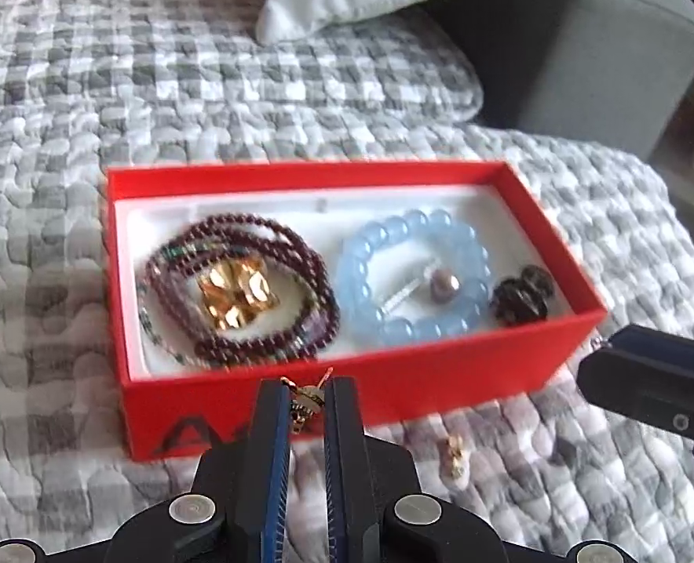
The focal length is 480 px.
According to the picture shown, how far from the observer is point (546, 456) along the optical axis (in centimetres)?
23.1

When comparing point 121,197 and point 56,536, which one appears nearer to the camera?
point 56,536

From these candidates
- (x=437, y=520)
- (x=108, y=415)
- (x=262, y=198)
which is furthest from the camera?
(x=262, y=198)

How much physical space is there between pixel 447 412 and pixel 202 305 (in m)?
0.111

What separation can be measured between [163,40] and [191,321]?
0.308 meters

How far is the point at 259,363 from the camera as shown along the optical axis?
0.599 feet

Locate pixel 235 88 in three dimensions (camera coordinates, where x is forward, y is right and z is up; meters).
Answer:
(0.390, -0.078, 0.137)

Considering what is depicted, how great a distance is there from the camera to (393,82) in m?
0.437

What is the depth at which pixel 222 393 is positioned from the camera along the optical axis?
0.166 m

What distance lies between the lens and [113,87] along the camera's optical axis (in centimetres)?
35.9

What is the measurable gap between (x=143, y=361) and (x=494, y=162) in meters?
0.179

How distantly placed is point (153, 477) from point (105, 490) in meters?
0.018

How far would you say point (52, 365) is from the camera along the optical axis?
204 mm

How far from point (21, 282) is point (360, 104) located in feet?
0.928

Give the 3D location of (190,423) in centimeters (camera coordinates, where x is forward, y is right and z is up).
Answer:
(17.6, -4.9, -4.6)

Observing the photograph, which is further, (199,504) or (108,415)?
(108,415)

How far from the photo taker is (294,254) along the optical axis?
0.220 meters

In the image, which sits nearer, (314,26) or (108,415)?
(108,415)

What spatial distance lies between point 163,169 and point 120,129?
123 millimetres

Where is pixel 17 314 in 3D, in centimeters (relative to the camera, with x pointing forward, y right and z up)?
(21.3, -13.6, -1.6)

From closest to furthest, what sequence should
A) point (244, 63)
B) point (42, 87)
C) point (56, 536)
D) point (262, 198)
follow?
point (56, 536) → point (262, 198) → point (42, 87) → point (244, 63)

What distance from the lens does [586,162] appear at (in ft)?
1.324

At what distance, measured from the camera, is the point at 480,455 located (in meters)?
0.227
